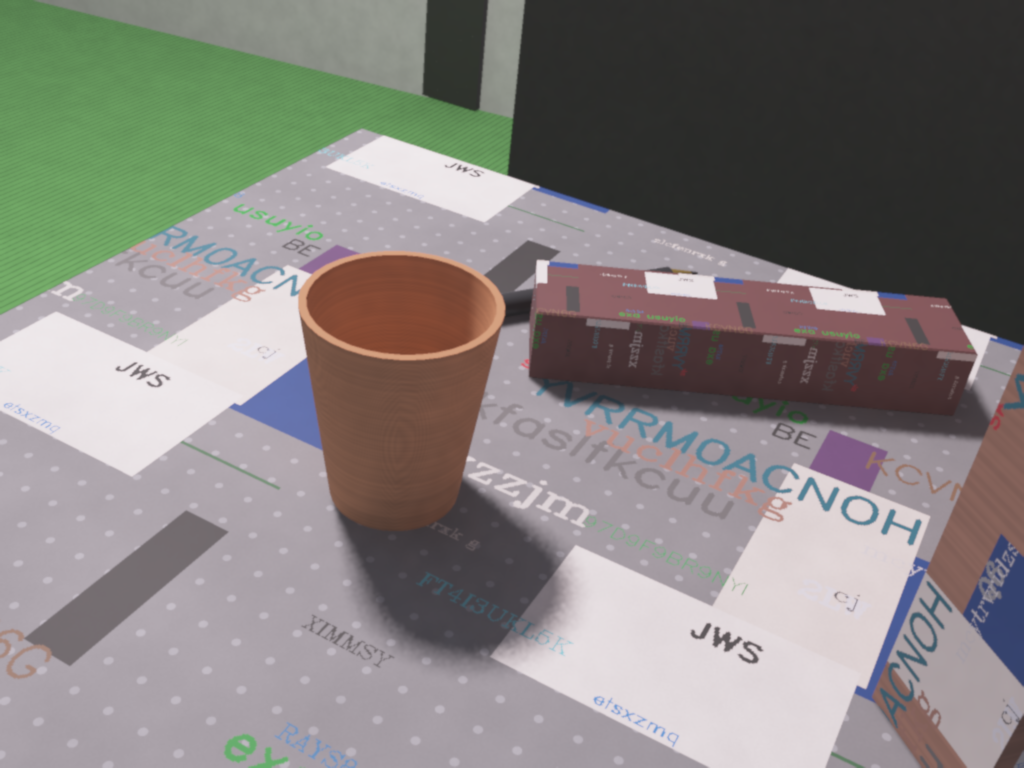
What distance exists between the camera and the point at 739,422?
517 millimetres

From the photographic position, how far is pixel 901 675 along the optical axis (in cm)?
37.3

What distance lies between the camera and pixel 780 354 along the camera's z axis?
0.52 metres

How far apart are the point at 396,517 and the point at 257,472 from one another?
6.7 centimetres

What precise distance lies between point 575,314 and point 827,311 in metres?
0.12

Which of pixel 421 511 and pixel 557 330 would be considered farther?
pixel 557 330

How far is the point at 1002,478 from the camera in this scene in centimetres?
31.8

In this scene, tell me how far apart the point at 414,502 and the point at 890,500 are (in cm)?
20.7

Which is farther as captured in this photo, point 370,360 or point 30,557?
point 30,557

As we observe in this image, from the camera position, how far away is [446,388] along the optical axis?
1.284 feet

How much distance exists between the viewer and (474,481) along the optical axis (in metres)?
0.47

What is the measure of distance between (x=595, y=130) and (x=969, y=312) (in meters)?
0.33

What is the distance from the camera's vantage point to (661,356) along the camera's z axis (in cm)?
52.1

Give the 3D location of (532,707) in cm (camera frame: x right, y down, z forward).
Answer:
(0.7, 10.8, 37.4)

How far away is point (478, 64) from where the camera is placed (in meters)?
3.16

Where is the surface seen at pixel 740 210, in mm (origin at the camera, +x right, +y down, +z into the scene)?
(186, -141, 910)

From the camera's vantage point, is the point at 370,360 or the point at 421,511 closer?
the point at 370,360
